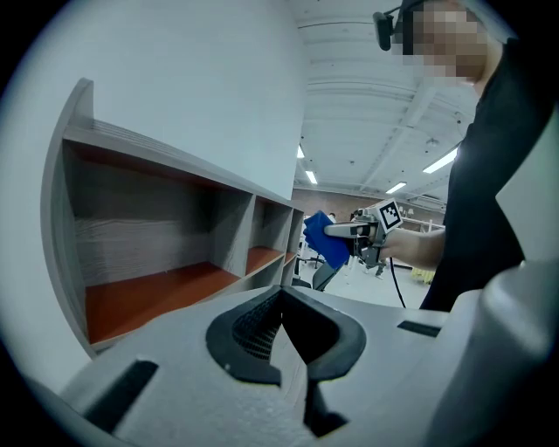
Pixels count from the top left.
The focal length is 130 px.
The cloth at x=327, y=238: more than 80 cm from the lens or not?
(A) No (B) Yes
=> (A) No
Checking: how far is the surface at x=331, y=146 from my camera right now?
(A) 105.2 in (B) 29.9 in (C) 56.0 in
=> (A) 105.2 in
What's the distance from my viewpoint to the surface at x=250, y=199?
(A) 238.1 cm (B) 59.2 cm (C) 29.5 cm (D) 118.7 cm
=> (C) 29.5 cm
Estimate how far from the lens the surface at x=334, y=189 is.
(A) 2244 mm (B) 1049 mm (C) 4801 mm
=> (C) 4801 mm
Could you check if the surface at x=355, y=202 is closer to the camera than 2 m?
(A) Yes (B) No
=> (B) No
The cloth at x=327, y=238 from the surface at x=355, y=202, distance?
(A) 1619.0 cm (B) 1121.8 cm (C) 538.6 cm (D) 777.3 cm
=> (C) 538.6 cm
